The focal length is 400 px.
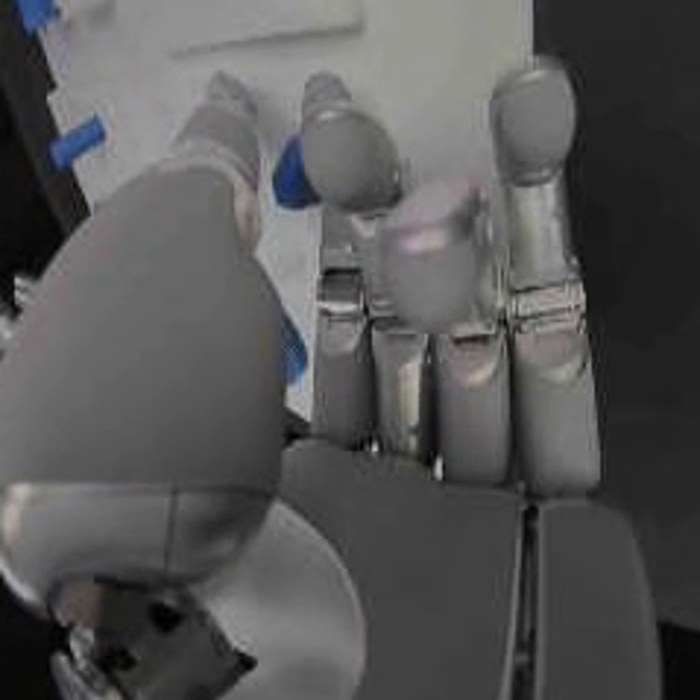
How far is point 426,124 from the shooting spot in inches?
4.38

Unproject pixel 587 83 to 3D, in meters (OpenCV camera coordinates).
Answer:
(0.063, -0.050, 0.082)

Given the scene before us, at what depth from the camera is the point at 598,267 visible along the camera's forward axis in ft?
0.362

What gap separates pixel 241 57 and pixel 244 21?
0.019 metres

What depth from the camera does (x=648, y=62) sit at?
0.229 feet

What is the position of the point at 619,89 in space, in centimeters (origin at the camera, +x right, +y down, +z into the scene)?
(7.0, -4.7, 7.8)

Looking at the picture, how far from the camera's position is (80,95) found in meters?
0.226

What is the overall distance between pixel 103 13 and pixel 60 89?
0.436ft

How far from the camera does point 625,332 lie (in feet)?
0.385

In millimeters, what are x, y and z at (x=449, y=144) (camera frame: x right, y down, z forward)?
(31, -48, 111)

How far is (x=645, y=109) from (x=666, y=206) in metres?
0.023

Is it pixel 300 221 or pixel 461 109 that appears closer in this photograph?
pixel 461 109

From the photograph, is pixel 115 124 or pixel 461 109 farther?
pixel 115 124

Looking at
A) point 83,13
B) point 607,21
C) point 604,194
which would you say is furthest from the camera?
point 83,13

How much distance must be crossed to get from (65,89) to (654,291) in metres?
0.384

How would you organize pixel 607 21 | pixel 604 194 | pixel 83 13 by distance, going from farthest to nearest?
pixel 83 13 > pixel 604 194 > pixel 607 21

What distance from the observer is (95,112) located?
0.226 meters

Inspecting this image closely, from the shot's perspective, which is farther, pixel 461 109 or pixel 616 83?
pixel 461 109

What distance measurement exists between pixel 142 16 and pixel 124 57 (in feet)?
0.128

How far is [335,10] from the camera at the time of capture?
0.318 feet

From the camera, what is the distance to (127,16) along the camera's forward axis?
0.151m

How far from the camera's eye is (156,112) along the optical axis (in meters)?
0.183

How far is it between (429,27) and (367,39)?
2.1cm
